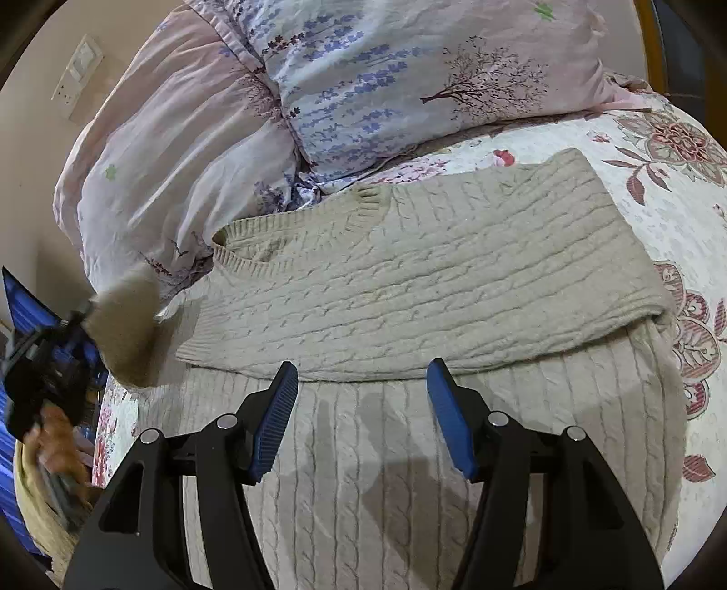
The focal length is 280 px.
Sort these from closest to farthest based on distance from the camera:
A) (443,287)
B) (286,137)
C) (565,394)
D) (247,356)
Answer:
(565,394), (443,287), (247,356), (286,137)

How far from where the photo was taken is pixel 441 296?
16.2cm

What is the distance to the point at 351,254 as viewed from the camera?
0.709 feet

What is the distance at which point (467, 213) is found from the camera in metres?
0.185

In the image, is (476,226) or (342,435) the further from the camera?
(476,226)

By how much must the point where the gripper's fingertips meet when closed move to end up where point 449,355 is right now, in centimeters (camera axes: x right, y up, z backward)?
(4.4, 0.6, -0.9)

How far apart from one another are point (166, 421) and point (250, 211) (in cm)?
24.9

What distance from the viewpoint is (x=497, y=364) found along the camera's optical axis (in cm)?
12.5

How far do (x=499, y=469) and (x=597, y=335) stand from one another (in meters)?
0.099

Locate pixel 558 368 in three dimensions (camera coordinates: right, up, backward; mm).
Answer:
(95, -35, -109)

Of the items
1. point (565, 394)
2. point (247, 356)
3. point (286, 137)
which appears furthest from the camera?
point (286, 137)

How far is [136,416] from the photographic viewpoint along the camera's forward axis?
0.260 meters

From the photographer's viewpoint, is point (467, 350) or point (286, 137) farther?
point (286, 137)

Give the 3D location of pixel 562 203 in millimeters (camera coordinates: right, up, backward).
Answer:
(134, 62, -145)

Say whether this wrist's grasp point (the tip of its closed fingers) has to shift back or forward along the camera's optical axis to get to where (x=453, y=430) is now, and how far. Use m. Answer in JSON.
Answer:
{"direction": "back", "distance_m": 0.047}

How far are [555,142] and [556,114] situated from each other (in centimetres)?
6.5

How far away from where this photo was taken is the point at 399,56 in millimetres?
179

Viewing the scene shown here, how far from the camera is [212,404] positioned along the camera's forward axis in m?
0.203

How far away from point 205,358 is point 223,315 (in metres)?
0.049

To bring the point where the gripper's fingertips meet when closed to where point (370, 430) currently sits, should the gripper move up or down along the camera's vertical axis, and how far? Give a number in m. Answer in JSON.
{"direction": "down", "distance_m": 0.036}

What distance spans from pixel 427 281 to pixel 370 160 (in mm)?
169

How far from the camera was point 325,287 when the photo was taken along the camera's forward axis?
0.211 m

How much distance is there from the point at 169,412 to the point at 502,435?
0.306 metres

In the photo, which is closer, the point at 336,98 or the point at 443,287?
the point at 443,287

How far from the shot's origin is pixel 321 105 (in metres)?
0.229

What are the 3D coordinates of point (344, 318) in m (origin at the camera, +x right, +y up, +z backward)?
(-0.012, -0.015, -0.187)

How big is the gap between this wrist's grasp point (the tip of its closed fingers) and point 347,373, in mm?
36
